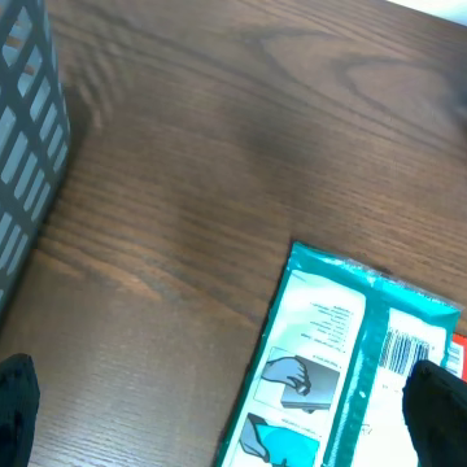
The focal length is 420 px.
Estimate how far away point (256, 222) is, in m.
0.337
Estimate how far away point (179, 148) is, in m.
0.348
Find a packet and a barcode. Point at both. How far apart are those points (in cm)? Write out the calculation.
Packet: at (356, 324), depth ≈ 30.7 cm
Barcode: at (404, 348), depth ≈ 30.6 cm
Difference in the image plane ≈ 3.9 cm
Depth difference = 30.7 - 30.6 = 0.1 cm
Distance = √(difference in the image plane² + depth difference²) = √(3.9² + 0.1²) = 3.9 cm
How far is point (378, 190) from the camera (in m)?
0.360
